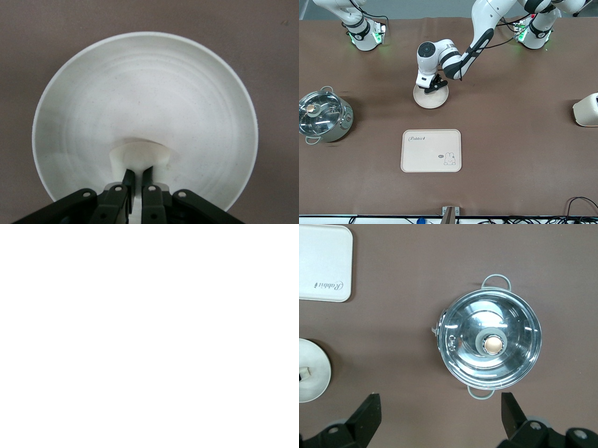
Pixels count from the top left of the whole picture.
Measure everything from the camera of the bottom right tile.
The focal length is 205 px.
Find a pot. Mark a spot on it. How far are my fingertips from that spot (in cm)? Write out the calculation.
Where the fingertips would meet: pixel (440, 396), depth ≈ 16.4 cm
Pot: pixel (490, 342), depth ≈ 42.7 cm
Forward = object depth − fingertip depth = 42.7 − 16.4 = 26.3 cm
Right of the fingertips ≈ 8.5 cm
Down from the fingertips ≈ -1.8 cm
Total distance = √(forward² + right² + down²) = √(26.3² + 8.5² + (-1.8)²) = 27.7 cm
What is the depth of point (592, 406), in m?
0.626
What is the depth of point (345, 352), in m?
0.627
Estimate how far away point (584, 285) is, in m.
0.594
